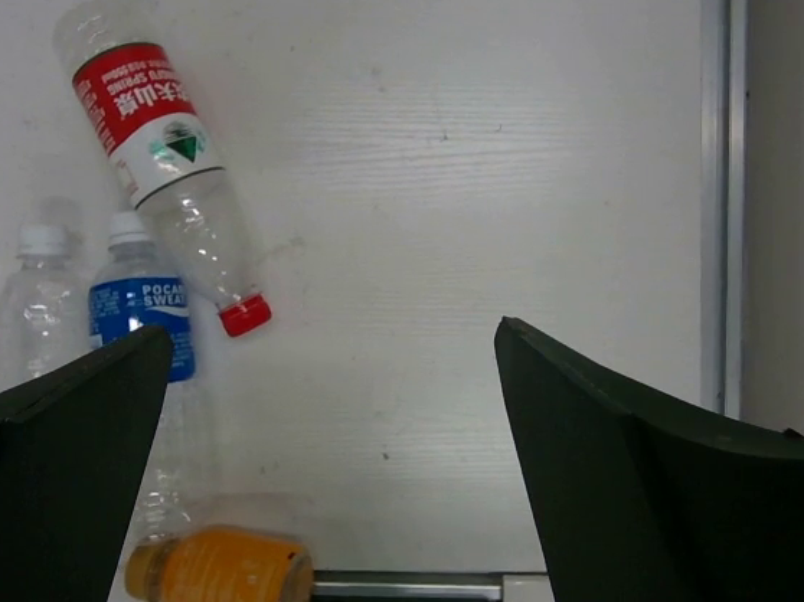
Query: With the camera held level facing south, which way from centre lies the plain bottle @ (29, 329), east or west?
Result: east
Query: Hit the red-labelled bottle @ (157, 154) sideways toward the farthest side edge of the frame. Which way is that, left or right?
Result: right
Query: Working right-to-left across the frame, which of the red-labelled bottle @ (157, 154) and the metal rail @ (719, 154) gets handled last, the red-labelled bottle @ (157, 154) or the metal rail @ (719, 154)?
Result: the red-labelled bottle
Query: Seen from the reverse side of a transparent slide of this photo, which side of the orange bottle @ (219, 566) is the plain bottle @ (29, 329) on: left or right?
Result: right
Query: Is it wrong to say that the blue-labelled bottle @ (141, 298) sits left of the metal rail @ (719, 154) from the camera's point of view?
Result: no
